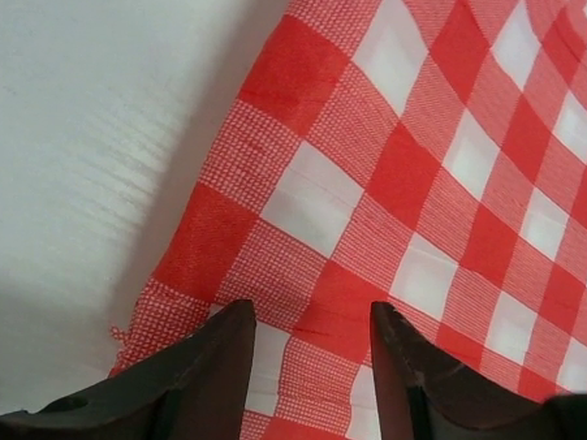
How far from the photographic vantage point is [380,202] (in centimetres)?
17.7

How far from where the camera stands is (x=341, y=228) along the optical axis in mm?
168

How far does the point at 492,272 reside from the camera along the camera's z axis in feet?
0.71

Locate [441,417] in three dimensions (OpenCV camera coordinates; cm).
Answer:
(1.9, 2.6, 6.3)

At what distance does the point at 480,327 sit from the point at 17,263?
0.575 feet

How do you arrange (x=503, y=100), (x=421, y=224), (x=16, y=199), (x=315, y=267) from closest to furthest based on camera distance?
(x=16, y=199) < (x=315, y=267) < (x=421, y=224) < (x=503, y=100)

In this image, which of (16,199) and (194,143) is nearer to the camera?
(16,199)

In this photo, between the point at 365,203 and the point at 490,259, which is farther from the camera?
the point at 490,259

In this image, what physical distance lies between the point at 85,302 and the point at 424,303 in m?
0.12

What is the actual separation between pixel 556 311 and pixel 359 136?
154 millimetres

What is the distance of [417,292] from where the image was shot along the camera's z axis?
0.19 m

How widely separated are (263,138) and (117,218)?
0.161ft

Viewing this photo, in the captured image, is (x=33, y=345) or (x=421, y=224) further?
(x=421, y=224)

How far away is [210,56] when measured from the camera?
16.8cm

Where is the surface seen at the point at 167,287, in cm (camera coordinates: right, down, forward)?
(-3.4, 1.8, 13.9)

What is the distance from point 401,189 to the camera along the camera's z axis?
0.18m

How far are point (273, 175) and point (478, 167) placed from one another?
0.10 metres

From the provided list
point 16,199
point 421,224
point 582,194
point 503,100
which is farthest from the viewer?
point 582,194

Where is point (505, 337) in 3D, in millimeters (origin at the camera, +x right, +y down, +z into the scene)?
(98, 54, 223)

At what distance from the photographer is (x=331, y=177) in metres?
0.16

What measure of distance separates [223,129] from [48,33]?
0.05 m

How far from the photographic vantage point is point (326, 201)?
0.16 m

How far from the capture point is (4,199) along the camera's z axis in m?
0.14
